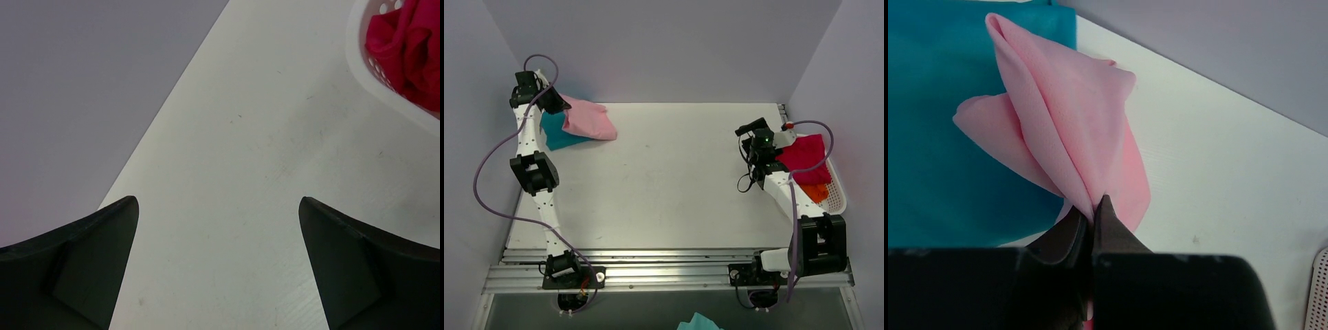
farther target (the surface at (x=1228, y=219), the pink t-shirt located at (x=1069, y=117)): the surface at (x=1228, y=219)
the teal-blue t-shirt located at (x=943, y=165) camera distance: 22.7 cm
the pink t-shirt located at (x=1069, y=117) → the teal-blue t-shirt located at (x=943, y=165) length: 16.0 cm
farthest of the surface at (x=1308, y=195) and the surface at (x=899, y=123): the surface at (x=1308, y=195)
